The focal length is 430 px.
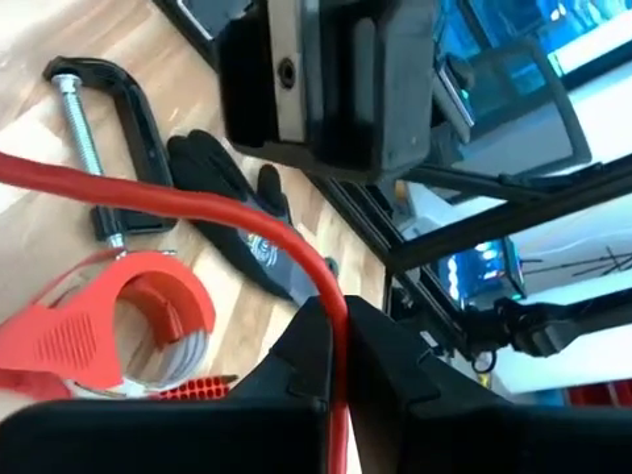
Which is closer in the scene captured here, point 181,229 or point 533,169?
point 181,229

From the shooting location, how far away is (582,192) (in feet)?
1.682

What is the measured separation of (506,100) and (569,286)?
2376 millimetres

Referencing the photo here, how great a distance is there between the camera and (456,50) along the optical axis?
1026 mm

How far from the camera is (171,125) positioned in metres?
0.393

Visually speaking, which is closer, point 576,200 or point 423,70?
point 423,70

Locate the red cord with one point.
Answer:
(316, 269)

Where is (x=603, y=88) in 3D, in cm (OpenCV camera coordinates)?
(189.7, -98.0, 293.9)

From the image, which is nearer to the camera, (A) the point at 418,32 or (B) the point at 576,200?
(A) the point at 418,32

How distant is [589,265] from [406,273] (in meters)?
2.958

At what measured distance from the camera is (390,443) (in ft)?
0.211

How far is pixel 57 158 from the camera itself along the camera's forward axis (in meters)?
0.289

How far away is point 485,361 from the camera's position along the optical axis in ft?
2.532

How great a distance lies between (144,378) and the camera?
28.0 cm

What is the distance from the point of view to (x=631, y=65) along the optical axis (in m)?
2.902

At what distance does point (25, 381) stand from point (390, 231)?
1.726 feet

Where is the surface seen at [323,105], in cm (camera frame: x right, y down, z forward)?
(0.1, -2.8, 9.1)

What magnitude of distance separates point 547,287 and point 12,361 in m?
3.508
